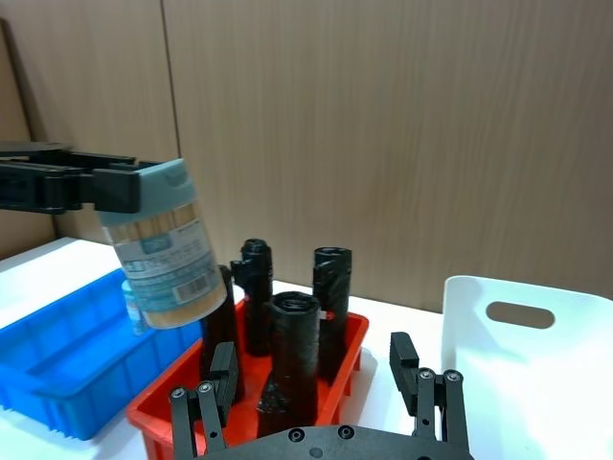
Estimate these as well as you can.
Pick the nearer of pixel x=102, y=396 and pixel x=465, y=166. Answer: Pixel x=102, y=396.
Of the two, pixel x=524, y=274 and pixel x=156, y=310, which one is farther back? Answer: Pixel x=524, y=274.
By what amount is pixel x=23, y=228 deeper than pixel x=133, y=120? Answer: 11.6 cm.
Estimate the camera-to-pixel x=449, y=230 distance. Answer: 56.0 cm.
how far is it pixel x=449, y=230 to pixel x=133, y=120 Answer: 59.8 cm.
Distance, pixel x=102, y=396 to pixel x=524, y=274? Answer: 55.8 cm.
